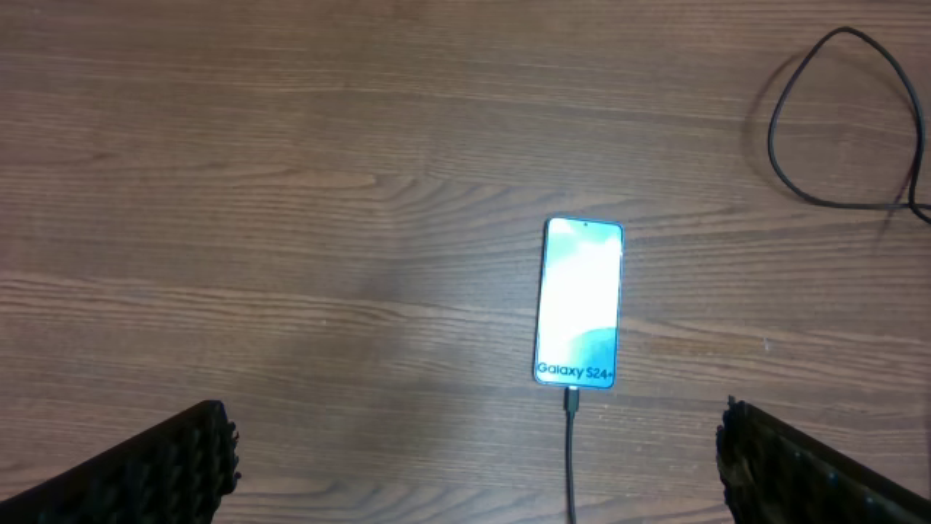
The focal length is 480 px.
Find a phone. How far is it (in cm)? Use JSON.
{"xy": [584, 242], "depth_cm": 45.4}
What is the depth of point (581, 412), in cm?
43.8
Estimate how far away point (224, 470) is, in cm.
9.4
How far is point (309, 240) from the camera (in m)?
0.449
